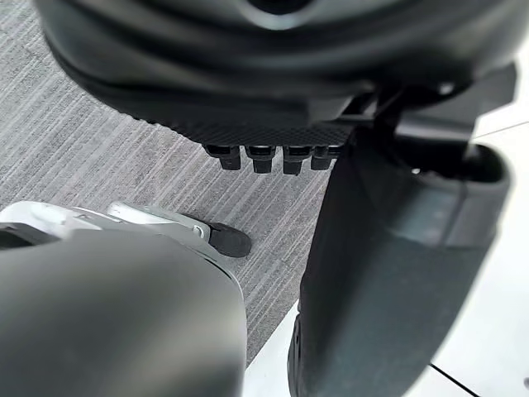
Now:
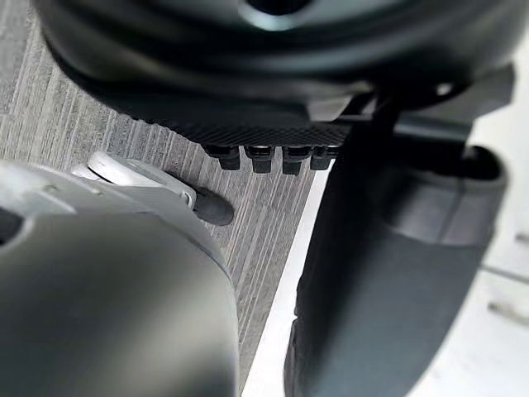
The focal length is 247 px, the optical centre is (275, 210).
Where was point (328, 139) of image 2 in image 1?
on the gripper
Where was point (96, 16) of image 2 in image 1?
on the gripper
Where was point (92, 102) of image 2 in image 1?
hidden
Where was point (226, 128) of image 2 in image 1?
on the gripper
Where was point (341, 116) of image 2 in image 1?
on the gripper
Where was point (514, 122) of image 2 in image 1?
out of view
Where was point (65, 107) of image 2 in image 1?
hidden
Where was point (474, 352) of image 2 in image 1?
out of view
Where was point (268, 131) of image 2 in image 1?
on the gripper
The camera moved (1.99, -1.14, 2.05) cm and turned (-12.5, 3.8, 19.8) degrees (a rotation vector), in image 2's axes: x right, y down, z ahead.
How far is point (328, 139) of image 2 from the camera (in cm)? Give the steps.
Same point in image 1: it moves with the camera, so can't triangulate
Estimated depth: about 7.4 cm
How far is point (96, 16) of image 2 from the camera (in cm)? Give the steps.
Same point in image 1: it moves with the camera, so can't triangulate
Estimated depth: about 4.1 cm
